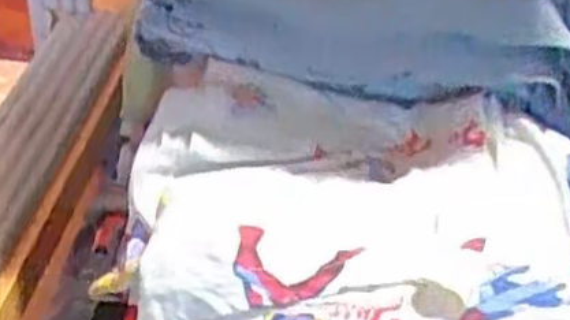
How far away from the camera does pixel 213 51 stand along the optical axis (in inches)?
21.08

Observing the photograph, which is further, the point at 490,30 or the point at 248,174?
the point at 490,30

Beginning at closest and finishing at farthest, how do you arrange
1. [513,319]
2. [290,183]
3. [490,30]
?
[513,319], [290,183], [490,30]

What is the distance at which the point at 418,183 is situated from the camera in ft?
1.500

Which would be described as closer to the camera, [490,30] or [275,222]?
[275,222]

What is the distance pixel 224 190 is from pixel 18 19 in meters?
0.383

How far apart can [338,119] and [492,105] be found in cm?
8.6

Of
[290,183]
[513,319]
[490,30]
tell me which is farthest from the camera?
[490,30]

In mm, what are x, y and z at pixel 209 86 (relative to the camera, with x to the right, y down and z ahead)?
(-41, -39, 506)

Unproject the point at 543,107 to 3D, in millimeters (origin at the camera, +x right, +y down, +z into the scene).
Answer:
(141, -28, 537)

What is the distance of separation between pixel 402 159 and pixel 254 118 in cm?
8.0

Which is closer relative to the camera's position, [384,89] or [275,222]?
[275,222]

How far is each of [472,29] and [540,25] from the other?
3.4 cm

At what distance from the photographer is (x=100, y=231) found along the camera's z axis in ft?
1.954

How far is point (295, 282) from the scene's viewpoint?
42.3 cm

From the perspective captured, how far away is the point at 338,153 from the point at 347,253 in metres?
0.074

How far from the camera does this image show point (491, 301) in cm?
41.2

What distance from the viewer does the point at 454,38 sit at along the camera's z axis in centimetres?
51.9

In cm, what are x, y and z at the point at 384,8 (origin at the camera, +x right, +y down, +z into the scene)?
(4.9, -7.6, 49.0)

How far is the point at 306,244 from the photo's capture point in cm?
43.2

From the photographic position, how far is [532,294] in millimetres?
415

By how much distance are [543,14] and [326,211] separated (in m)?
0.160

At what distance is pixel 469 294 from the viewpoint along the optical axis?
1.338ft
